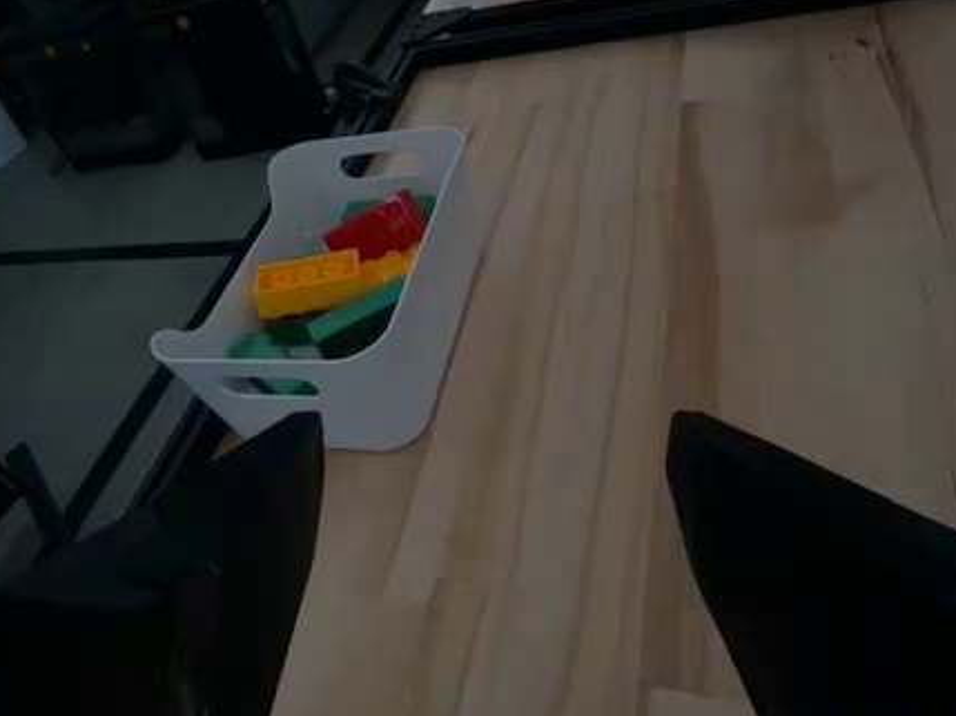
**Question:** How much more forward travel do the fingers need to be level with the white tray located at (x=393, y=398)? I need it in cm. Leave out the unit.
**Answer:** 23.3

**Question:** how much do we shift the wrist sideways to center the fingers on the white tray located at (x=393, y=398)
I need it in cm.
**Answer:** left 3.5

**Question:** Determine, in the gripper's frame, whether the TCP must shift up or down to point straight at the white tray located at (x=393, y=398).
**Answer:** down

